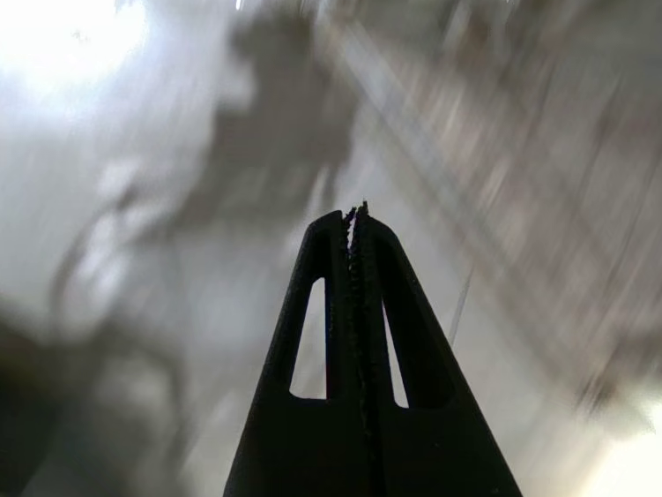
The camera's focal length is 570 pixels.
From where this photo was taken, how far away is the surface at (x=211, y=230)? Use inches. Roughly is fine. Approx. 22 in
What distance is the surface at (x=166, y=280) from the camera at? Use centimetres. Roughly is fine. Approx. 57 cm
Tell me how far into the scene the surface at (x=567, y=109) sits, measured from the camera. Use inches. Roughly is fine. Approx. 24 in
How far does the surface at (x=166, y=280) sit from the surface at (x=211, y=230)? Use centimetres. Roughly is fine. Approx. 7 cm
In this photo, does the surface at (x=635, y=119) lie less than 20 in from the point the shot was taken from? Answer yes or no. No
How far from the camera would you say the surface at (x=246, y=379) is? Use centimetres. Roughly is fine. Approx. 64 cm
